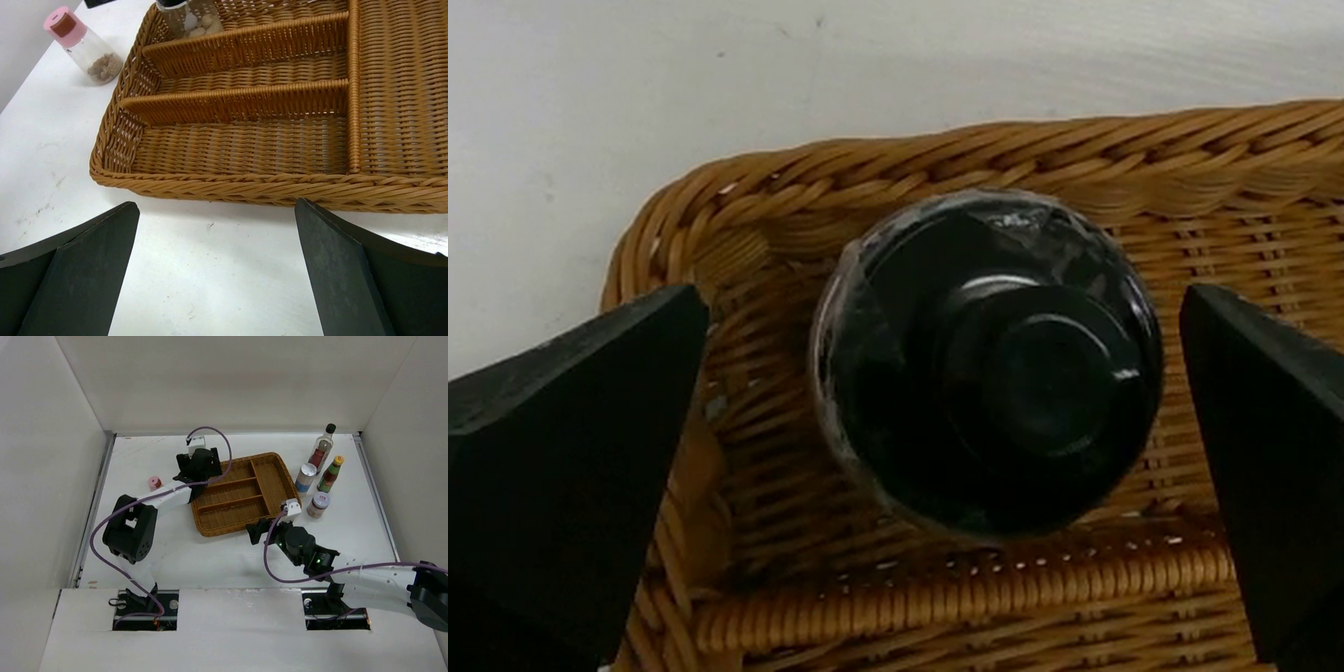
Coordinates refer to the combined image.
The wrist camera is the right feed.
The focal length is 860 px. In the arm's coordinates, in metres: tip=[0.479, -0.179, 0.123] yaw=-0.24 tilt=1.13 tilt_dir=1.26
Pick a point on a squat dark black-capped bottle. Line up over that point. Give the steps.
Squat dark black-capped bottle: pixel (987, 356)
Where the gripper would land: (938, 304)
Gap right in the image ~ 0.005 m
Gap up in the image ~ -0.011 m
Image right, in the arm's axes = (cos(yaw), sin(yaw)) = (cos(-0.24), sin(-0.24)) = (0.971, -0.238)
Image up, in the arm's axes = (-sin(yaw), cos(yaw)) = (0.238, 0.971)
Move = gap right * image right + gap up * image up = 0.005 * (0.971, -0.238) + (-0.011) * (0.238, 0.971) = (0.002, -0.012) m
Goal = tip + move = (0.479, -0.179) + (0.002, -0.012) = (0.481, -0.191) m
Distance to move = sqrt(0.002**2 + (-0.012)**2) = 0.012 m
Already lined up (within 0.02 m)? 0.012 < 0.02, so yes
